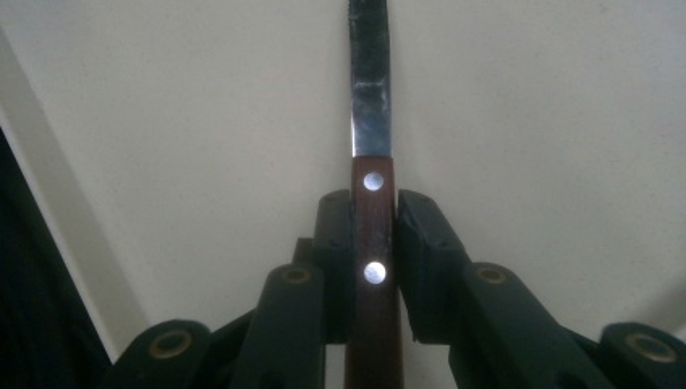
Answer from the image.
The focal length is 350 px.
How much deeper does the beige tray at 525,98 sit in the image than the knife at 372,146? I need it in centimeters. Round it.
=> around 4cm
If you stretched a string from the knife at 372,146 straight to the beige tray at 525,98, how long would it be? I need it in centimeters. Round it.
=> around 8cm
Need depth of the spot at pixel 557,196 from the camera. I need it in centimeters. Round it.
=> around 13cm
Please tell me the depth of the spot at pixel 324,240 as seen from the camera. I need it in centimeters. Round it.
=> around 8cm
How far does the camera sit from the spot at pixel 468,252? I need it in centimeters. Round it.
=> around 13cm
